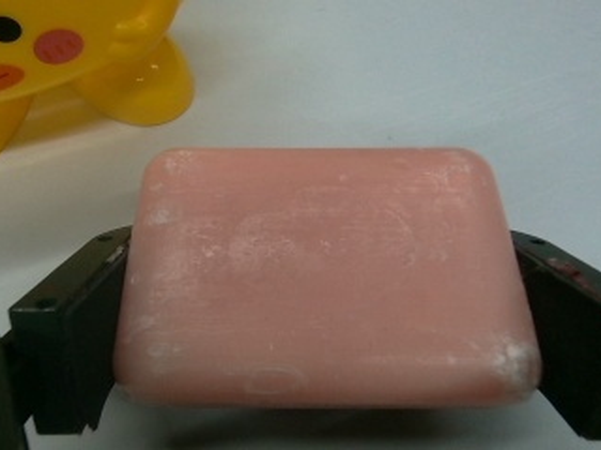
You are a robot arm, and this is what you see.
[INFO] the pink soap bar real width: 47 mm
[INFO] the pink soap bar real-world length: 70 mm
